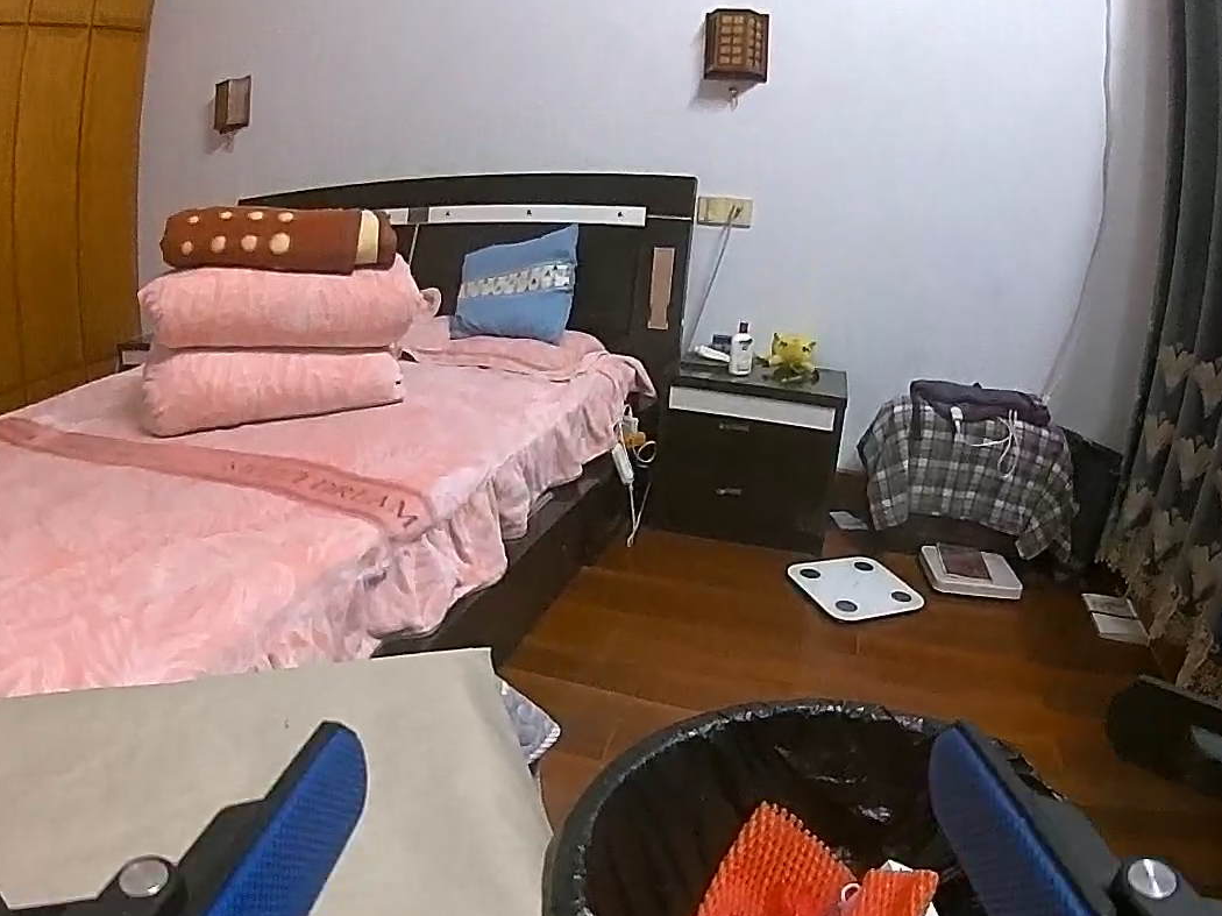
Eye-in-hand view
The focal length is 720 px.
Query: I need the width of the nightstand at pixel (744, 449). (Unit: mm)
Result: 485 mm
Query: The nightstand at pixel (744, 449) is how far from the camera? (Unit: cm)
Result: 192.2 cm
